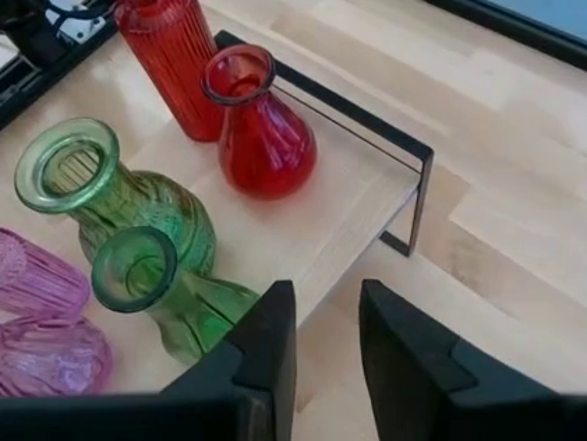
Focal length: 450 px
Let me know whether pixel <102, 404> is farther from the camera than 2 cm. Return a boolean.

True

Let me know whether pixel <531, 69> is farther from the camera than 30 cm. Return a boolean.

True

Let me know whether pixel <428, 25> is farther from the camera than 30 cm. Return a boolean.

True

